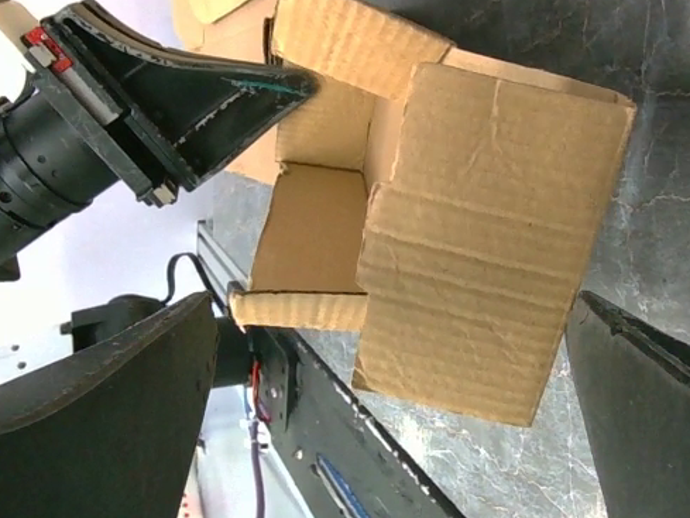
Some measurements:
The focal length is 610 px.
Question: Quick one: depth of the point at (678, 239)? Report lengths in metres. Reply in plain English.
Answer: The depth of the point at (678, 239) is 0.167 metres.

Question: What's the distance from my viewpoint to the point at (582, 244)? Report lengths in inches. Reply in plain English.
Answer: In this image, the depth of the point at (582, 244) is roughly 5.3 inches.

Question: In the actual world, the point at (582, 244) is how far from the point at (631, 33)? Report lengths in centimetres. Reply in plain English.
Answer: Taking depth into account, the point at (582, 244) and the point at (631, 33) are 8.5 centimetres apart.

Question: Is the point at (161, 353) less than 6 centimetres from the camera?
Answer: no

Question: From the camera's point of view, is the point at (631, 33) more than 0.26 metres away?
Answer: no

